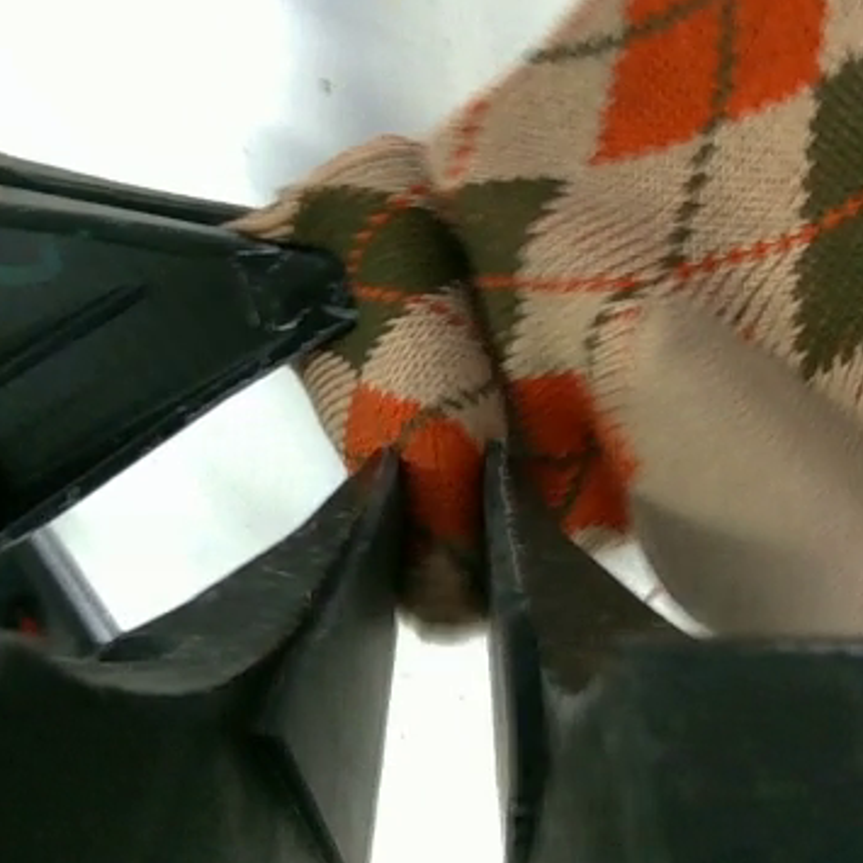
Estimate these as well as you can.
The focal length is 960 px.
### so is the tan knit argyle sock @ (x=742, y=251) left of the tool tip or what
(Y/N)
N.

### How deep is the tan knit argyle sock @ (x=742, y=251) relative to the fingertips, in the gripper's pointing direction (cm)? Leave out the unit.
0.9

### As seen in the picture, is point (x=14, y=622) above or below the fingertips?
Below.

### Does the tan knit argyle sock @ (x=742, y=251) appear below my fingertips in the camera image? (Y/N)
N.

